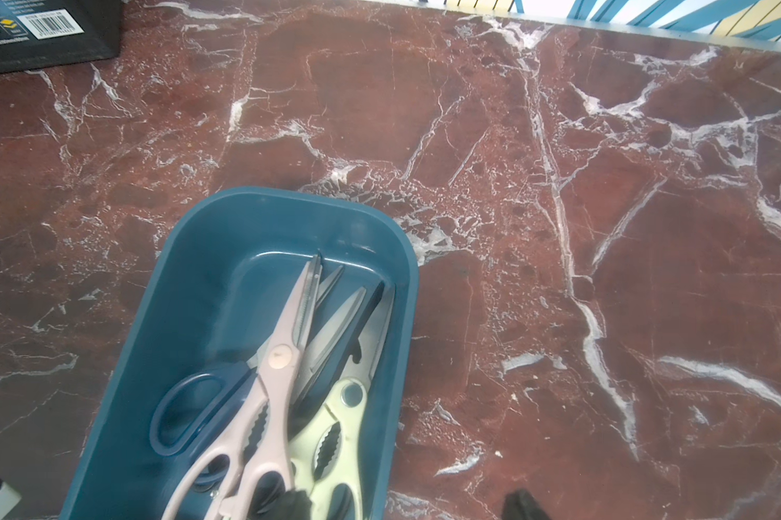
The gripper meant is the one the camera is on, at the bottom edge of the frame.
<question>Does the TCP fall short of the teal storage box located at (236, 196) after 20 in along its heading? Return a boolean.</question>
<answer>false</answer>
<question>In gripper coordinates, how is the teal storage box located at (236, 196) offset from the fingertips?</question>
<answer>left: 4.6 in, up: 1.7 in, forward: 7.2 in</answer>
